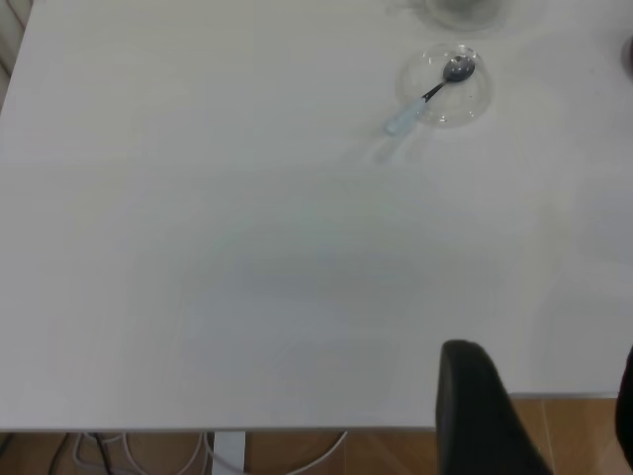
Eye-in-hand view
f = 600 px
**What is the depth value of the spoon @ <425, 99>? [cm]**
56.8 centimeters

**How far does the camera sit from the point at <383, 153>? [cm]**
54.9 centimeters

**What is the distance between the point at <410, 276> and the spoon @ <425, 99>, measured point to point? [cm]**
17.9 centimeters

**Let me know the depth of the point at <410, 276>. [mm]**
498 millimeters

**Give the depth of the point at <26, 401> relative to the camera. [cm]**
46.2 centimeters

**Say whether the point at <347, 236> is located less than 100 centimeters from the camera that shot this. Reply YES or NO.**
YES

